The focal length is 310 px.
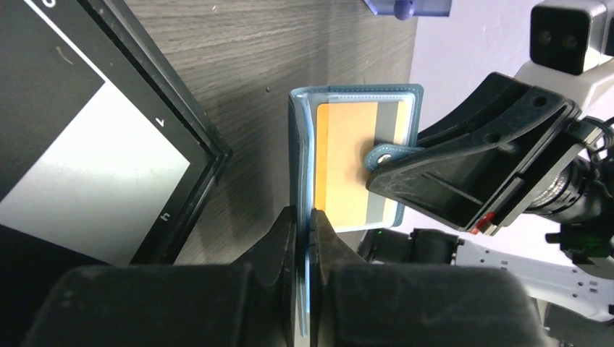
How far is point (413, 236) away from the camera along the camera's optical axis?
0.562m

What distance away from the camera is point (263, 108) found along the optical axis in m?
0.173

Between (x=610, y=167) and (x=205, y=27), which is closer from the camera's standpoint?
(x=205, y=27)

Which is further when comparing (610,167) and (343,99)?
(610,167)

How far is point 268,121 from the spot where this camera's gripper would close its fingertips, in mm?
61

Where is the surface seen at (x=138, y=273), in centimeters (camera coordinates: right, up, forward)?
(-1.8, -1.1, 3.3)

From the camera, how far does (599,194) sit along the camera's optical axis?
0.763 ft

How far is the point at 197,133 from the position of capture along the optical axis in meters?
0.099

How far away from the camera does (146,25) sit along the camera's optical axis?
0.326 feet

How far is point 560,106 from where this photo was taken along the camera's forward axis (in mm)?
175

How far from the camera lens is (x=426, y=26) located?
2.119 ft

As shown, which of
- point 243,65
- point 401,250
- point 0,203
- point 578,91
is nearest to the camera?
point 0,203

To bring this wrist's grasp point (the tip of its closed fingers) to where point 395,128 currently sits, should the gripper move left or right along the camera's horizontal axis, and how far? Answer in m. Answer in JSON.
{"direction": "right", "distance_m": 0.056}

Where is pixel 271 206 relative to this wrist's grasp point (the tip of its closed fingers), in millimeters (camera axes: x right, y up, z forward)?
(-20, -3, 55)

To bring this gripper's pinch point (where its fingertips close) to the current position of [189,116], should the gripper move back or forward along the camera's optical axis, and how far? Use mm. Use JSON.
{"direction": "back", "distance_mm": 55}

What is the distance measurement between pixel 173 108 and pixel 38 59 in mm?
33

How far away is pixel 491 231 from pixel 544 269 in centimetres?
34.6

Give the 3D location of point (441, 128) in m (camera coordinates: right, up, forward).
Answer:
(0.091, 0.031, 0.212)

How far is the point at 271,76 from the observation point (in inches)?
6.85

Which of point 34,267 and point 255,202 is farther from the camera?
point 255,202

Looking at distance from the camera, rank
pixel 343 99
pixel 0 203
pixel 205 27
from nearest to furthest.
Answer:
pixel 0 203, pixel 205 27, pixel 343 99

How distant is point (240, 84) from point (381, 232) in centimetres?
48.3

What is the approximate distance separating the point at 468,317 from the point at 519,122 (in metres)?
0.193

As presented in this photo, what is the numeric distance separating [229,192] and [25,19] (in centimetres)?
11.0

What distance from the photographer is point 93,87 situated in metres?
0.069

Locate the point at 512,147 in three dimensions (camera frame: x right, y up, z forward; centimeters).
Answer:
(12.6, 1.7, 19.0)

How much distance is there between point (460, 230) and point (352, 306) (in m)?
0.206
